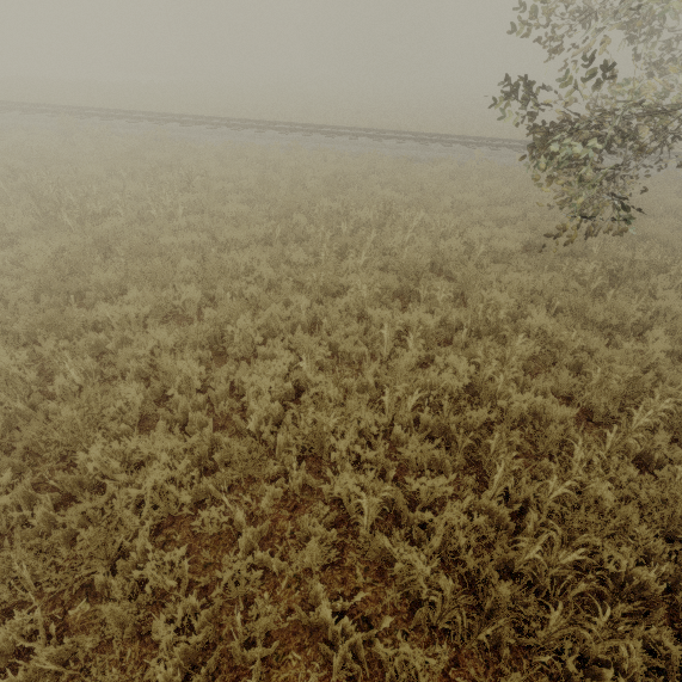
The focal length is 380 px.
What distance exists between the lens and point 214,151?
15644mm

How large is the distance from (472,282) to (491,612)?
5.69 meters

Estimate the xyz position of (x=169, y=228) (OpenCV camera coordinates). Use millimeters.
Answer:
(-3736, -2464, 8323)

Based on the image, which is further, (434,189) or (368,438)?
(434,189)

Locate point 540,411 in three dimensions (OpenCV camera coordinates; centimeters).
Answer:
(271, 94, 516)

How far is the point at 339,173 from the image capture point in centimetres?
1341

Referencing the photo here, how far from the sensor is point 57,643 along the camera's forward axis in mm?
3238

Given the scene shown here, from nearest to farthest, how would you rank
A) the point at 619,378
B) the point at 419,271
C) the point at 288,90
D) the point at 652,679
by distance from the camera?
the point at 652,679 < the point at 619,378 < the point at 419,271 < the point at 288,90

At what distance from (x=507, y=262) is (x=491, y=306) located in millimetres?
3209

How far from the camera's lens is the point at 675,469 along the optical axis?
4.31 m

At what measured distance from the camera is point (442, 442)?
4.67 m

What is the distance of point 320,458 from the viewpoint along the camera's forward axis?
470 cm

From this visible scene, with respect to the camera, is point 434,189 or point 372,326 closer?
point 372,326

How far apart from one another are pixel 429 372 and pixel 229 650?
3.86m

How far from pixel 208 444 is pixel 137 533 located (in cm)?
105

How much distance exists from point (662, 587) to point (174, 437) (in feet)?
16.2

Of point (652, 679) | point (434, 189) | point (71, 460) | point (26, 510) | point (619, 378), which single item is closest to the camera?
point (652, 679)

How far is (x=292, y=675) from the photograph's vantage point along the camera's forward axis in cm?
315

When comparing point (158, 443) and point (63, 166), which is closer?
point (158, 443)

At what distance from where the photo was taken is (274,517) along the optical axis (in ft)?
13.5

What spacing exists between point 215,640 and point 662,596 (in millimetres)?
3949
